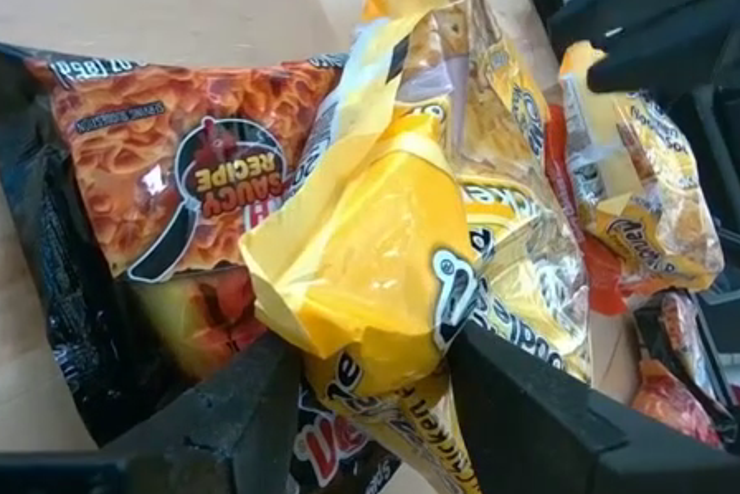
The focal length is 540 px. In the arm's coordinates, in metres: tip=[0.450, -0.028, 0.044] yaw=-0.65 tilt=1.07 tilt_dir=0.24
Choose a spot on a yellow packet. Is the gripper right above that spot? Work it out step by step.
Yellow packet: pixel (430, 261)
Spot straight below the gripper: (376, 342)
Error right in the image ≈ -0.012 m, after correcting for the viewing angle (in raw pixels, the point is right of the landing spot)
Error up in the image ≈ 0.009 m
Image right, in the arm's axes = (cos(yaw), sin(yaw)) = (cos(-0.65), sin(-0.65)) = (0.796, -0.605)
Image up, in the arm's axes = (-sin(yaw), cos(yaw)) = (0.605, 0.796)
Move = error right · image right + error up · image up = -0.012 · (0.796, -0.605) + 0.009 · (0.605, 0.796) = (-0.004, 0.014) m
Goal = tip + move = (0.450, -0.028) + (-0.004, 0.014) = (0.446, -0.014) m
Length of the move = √((-0.004)² + 0.014²) = 0.015 m
Lined up (within 0.02 m)? 0.015 < 0.02, so yes
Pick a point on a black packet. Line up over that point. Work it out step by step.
Black packet: pixel (159, 210)
Spot straight below the gripper: (376, 342)
Error right in the image ≈ -0.041 m
Error up in the image ≈ 0.021 m
Image right, in the arm's axes = (cos(yaw), sin(yaw)) = (cos(-0.65), sin(-0.65)) = (0.796, -0.605)
Image up, in the arm's axes = (-sin(yaw), cos(yaw)) = (0.605, 0.796)
Move = error right · image right + error up · image up = -0.041 · (0.796, -0.605) + 0.021 · (0.605, 0.796) = (-0.020, 0.042) m
Goal = tip + move = (0.450, -0.028) + (-0.020, 0.042) = (0.430, 0.014) m
Length of the move = √((-0.020)² + 0.042²) = 0.047 m
Already lined up (within 0.02 m)? 0.047 ≥ 0.02, so no
